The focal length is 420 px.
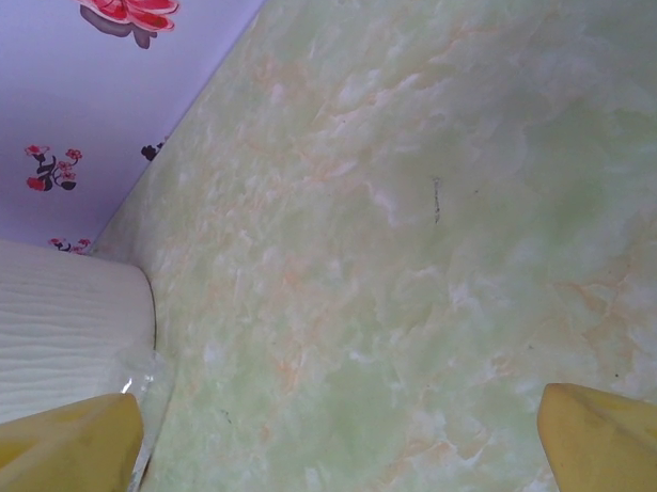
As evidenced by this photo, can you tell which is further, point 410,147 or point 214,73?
point 214,73

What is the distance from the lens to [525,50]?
213mm

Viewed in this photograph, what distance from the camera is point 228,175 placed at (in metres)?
0.416

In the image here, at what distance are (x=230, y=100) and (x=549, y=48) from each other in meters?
0.324

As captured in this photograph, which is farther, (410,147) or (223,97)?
(223,97)

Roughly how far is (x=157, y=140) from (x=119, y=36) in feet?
0.532

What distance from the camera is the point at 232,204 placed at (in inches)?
15.80

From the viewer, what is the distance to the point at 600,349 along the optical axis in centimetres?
16.8

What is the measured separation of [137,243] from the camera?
570 millimetres

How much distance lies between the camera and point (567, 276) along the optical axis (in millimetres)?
182

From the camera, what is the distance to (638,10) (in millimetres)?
179

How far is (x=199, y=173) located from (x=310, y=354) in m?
0.270

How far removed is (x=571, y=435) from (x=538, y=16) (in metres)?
0.211

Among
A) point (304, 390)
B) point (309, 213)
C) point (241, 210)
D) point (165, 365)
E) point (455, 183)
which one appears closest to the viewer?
point (455, 183)

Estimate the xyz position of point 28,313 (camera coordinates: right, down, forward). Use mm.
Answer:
(-310, 69, 426)

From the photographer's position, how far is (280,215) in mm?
342

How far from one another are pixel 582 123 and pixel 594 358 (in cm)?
10.4

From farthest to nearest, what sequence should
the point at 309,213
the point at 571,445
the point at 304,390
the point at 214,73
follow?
the point at 214,73
the point at 309,213
the point at 304,390
the point at 571,445

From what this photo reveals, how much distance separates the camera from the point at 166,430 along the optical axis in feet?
1.391

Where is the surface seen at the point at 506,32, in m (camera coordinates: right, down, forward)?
(0.096, -0.115, 0.222)

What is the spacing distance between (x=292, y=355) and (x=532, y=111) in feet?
0.718

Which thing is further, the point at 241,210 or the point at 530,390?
the point at 241,210

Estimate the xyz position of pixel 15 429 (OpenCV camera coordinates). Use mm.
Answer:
(-56, 33, 74)
